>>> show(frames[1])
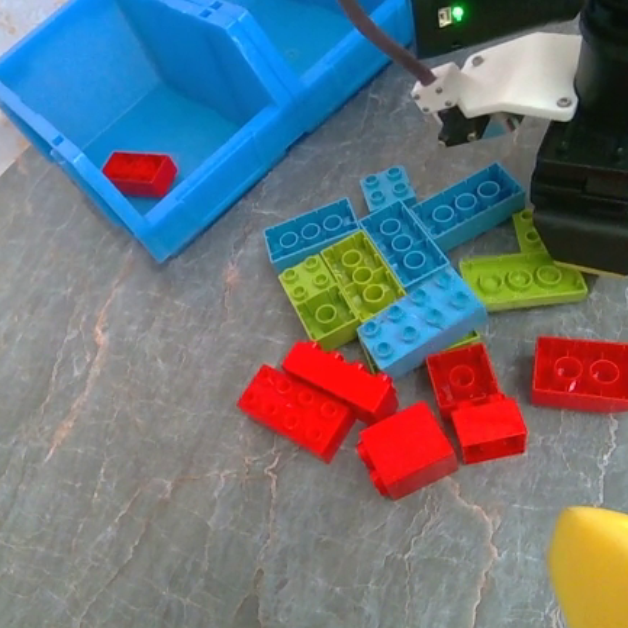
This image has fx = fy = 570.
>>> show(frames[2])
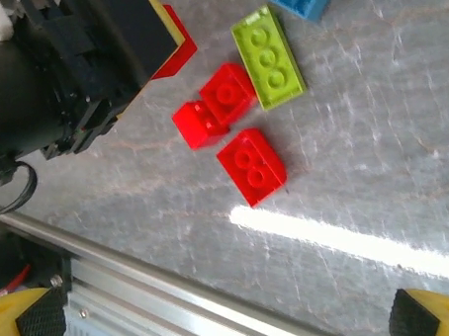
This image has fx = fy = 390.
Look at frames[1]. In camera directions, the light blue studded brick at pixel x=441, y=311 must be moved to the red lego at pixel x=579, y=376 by 6.2 centimeters to the right, 3.3 centimeters down and 2.5 centimeters back.
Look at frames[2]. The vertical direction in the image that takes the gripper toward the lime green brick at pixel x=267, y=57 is up.
